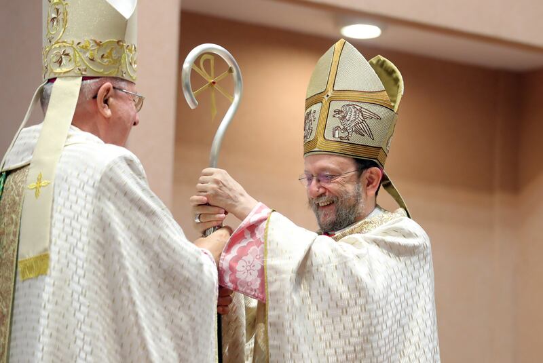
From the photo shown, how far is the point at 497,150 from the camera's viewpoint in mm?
6961

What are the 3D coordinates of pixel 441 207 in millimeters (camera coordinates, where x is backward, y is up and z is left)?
(-6703, -195, -1285)

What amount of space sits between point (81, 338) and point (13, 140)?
0.77 metres

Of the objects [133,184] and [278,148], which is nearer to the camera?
[133,184]

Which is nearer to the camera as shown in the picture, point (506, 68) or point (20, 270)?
point (20, 270)

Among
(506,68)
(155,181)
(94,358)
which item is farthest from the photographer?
(506,68)

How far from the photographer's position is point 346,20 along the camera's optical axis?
575cm

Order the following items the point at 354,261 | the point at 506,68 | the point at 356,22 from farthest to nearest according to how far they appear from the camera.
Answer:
the point at 506,68, the point at 356,22, the point at 354,261

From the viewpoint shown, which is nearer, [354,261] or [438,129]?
[354,261]

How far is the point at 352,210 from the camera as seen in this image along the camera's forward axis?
12.0ft

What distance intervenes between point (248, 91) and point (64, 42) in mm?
2946

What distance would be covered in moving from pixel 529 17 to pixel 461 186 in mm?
1359

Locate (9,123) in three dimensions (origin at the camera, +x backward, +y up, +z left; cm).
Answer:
(-487, 32, 144)

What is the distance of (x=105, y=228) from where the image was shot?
270 centimetres

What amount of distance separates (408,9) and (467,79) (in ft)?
4.30

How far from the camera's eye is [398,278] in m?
3.40

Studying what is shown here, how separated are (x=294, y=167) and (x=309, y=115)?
7.24 feet

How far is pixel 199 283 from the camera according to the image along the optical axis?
2.87 meters

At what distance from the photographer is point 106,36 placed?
311 cm

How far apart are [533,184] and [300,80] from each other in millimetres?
2107

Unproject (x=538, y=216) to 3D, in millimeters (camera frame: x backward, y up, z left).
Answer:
(-6840, -272, -2060)

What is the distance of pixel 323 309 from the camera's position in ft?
10.6

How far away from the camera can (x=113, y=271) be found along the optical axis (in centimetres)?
270
